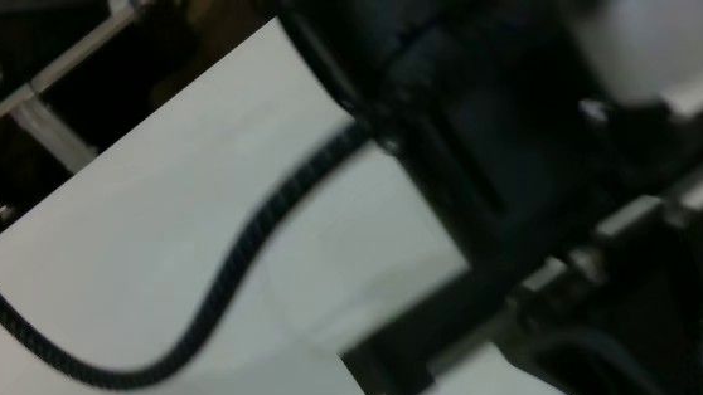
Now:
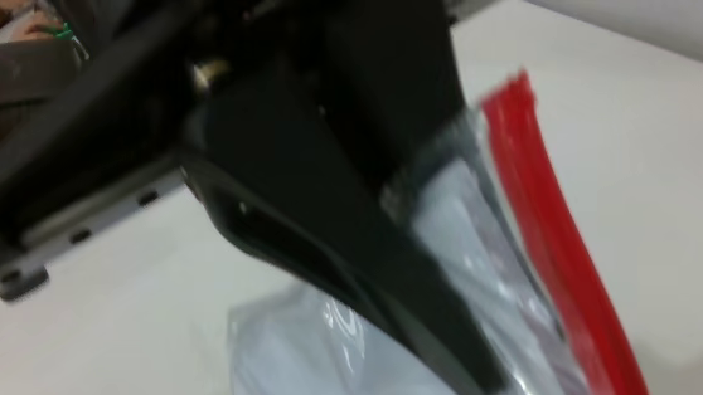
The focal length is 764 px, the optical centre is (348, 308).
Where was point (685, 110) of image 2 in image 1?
out of view
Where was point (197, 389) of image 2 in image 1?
[290, 390]
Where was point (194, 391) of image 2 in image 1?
[287, 392]
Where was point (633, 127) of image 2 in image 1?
out of view
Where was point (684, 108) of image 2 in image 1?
out of view
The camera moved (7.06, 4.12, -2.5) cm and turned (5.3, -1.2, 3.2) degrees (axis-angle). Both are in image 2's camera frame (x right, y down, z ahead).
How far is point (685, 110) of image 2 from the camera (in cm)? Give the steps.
Match in image 1: out of view, so can't triangulate
Estimated depth ~ 37.9 cm
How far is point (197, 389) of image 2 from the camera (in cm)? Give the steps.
Match in image 1: (290, 390)
Lens distortion: small
Without the rotation = (290, 390) rotated by (-5.3, 1.2, -3.2) degrees = (312, 465)
Shift in x = 312 - 197 = 115 px
Pixels from centre = 312 - 348 = -36 px
Depth = (focal length * move right - pixels from centre * move ahead) / shift = (764 * 7.06 - (-36) * (-2.5)) / 115 = (5393.84 - 90) / 115 = 5303.84 / 115 = 46.1 cm
